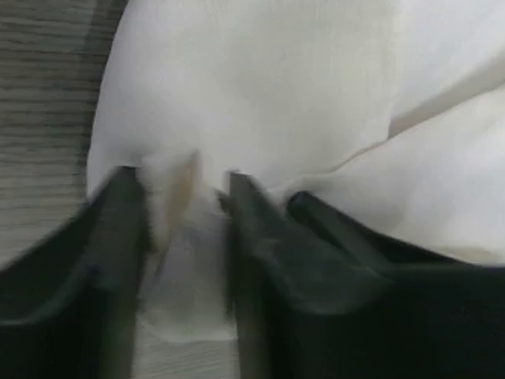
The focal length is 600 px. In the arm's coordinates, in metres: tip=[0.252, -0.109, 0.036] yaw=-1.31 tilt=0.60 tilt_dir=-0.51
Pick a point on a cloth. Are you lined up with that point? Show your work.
Cloth: at (406, 2)
Going straight down, the gripper lands at: (155, 147)
Offset right in the picture ~ 0.088 m
Offset up in the picture ~ 0.029 m
Picture right, in the arm's axes = (cos(yaw), sin(yaw)) = (cos(-1.31), sin(-1.31)) = (0.258, -0.966)
Picture up, in the arm's axes = (-sin(yaw), cos(yaw)) = (0.966, 0.258)
Move = offset right * picture right + offset up * picture up = 0.088 * (0.258, -0.966) + 0.029 * (0.966, 0.258) = (0.051, -0.078) m
Goal = tip + move = (0.252, -0.109) + (0.051, -0.078) = (0.303, -0.187) m
Length of the move = sqrt(0.051**2 + (-0.078)**2) = 0.093 m
Lined up (within 0.02 m)? 0.093 >= 0.02, so no
